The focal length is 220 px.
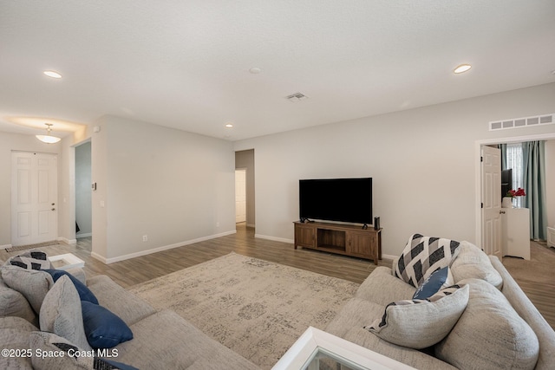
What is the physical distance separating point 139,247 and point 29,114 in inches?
119

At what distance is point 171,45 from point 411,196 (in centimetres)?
416

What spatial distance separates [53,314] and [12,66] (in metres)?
2.99

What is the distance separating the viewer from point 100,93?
313 cm

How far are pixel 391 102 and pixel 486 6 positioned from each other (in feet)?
6.47

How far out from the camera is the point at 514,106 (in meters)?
3.20

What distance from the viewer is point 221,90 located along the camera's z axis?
3102 millimetres

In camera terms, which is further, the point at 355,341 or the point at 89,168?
the point at 89,168

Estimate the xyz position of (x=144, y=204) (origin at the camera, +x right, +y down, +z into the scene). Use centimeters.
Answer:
(-272, 41, 459)

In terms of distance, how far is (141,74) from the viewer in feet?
8.62

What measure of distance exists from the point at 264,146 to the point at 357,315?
15.7 ft

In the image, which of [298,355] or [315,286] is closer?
[298,355]

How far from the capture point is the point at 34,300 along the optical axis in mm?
1308

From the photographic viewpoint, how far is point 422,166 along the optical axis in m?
3.88

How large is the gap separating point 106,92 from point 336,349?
12.9 feet

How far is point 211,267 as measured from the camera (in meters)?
3.73

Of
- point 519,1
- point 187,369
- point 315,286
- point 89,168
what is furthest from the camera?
point 89,168

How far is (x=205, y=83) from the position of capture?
114 inches

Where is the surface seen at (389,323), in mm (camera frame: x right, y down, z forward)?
(584, 722, 1167)

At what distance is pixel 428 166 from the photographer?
3824 millimetres

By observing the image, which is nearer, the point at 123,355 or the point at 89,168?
the point at 123,355

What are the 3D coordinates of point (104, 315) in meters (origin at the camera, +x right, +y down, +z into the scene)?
(-0.98, 0.75, 1.28)

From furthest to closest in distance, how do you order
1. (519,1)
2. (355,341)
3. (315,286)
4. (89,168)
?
(89,168) → (315,286) → (519,1) → (355,341)
